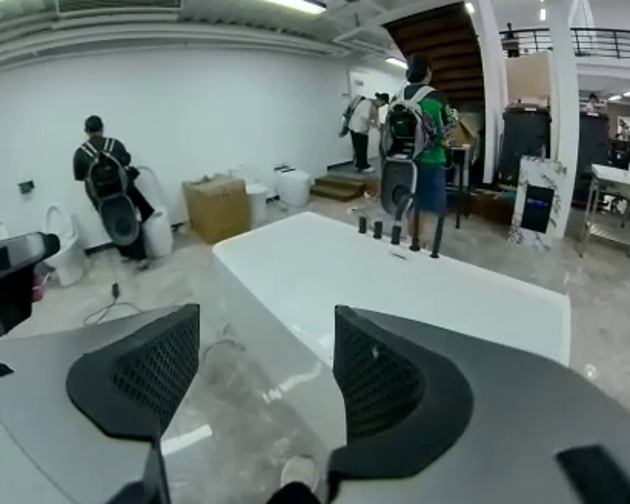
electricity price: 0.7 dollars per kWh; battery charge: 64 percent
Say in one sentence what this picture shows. It shows a gripper's view of a white bathtub in a room with toilets, a cardboard box and several people wearing backpacks.
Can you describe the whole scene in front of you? I'm in a bright showroom-like space with white walls, exposed ceiling pipes and a glossy floor. A large white bathtub with dark fittings stands in front of my gripper, and toilets and a cardboard box are along the wall. A few people wearing backpacks are standing further back.
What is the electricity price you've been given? The electricity price is 0.7 dollars per kWh.
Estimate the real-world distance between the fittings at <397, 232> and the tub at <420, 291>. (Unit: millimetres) about 348 mm
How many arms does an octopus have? An octopus has eight arms.
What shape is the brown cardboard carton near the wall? Boxy, like a cube
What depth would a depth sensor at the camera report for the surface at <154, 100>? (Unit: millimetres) about 1983 mm
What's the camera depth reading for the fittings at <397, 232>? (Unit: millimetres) about 1161 mm
